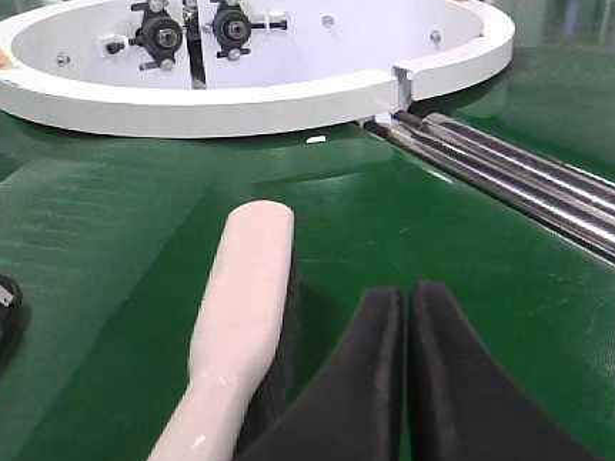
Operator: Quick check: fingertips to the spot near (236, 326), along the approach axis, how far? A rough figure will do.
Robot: 6 inches
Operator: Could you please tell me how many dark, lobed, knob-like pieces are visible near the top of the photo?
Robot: Two knob-like pieces
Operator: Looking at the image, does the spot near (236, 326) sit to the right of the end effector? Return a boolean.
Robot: false
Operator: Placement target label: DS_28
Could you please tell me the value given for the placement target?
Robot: The placement target is given as DS_28.
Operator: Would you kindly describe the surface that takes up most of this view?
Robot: It is a smooth, dark green surface.
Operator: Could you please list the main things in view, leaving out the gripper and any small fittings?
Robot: A white-rimmed rounded basin, a long pale object with a dark underside, and parallel metal bars
